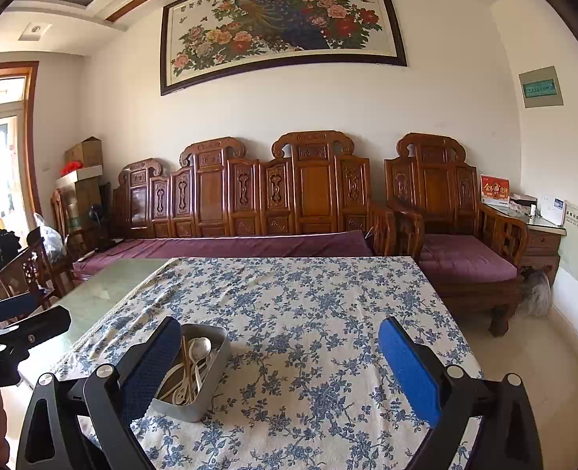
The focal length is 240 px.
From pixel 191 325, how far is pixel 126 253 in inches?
51.86

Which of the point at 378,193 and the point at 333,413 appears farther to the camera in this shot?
the point at 378,193

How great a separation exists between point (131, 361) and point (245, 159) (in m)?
1.609

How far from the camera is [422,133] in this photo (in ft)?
4.444

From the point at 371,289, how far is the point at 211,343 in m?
0.456

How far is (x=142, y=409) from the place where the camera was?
0.202ft

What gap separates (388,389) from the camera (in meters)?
0.342

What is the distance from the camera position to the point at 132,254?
139.7 centimetres

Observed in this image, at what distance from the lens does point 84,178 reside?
1.500 metres

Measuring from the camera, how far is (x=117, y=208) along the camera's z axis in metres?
1.789

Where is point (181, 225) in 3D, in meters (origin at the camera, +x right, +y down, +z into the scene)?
(-0.794, -0.082, 1.683)

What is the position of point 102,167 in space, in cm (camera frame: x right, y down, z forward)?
(-177.9, -69.2, 178.8)

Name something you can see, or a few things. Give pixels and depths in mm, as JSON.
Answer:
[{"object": "tin", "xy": [218, 377], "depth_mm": 384}]

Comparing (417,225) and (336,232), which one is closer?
(417,225)

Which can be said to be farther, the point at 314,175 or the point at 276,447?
the point at 314,175

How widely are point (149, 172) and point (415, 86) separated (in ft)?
6.818

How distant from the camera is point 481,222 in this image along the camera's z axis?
124.8 centimetres

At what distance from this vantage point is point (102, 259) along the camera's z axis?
1.318m
